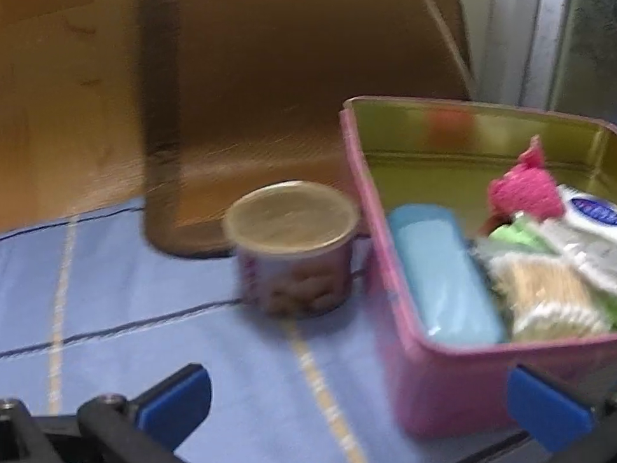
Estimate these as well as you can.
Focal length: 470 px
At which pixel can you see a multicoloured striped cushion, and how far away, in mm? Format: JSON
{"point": null, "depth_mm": null}
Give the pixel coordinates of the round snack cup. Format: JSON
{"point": [298, 254]}
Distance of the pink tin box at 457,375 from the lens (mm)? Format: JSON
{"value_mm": 196}
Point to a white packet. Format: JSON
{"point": [603, 216]}
